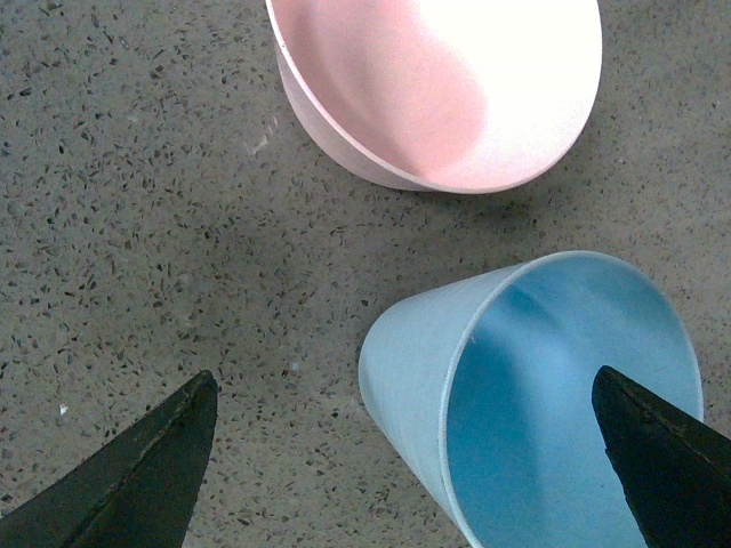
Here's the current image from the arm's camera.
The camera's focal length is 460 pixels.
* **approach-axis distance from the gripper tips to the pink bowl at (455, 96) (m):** 0.13
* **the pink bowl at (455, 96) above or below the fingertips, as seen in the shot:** above
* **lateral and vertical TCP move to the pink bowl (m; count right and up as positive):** 0.03, 0.04
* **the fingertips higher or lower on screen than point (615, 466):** higher
